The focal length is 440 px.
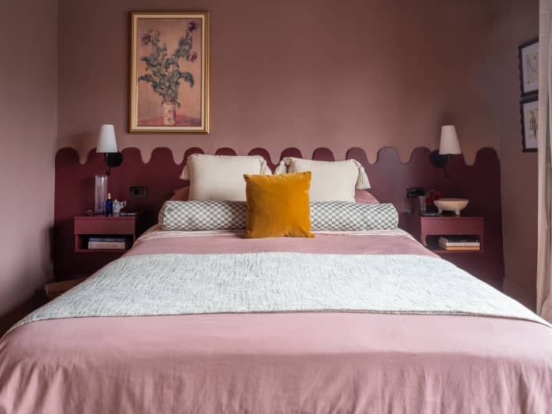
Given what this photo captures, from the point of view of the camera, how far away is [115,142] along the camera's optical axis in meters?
3.18

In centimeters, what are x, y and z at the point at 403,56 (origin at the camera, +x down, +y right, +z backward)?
(-116, 99, -340)

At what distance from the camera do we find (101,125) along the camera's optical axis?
3239 millimetres

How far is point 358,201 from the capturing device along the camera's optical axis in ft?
9.95

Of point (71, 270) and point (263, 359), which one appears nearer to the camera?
point (263, 359)

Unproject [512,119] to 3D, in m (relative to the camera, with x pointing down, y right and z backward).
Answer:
(-0.65, 1.74, -3.24)

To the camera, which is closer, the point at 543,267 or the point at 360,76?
the point at 543,267

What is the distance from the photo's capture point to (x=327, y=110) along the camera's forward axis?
341 centimetres

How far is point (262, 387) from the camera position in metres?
1.03

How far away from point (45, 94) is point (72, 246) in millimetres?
1156

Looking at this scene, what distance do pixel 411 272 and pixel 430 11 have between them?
255cm

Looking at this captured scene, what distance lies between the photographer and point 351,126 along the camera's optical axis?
341 cm

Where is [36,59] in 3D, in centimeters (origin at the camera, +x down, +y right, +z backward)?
(-103, -168, -304)

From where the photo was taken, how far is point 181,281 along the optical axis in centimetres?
152

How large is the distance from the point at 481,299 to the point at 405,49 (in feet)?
8.48

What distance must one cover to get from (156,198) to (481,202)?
2521mm

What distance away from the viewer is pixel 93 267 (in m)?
3.39

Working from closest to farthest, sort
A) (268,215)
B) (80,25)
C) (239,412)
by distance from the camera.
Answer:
(239,412), (268,215), (80,25)

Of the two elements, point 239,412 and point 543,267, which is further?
point 543,267

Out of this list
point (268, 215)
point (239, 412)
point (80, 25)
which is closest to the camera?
point (239, 412)

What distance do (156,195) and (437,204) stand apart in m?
2.13

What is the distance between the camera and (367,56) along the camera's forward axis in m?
3.40

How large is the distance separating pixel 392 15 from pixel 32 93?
270cm
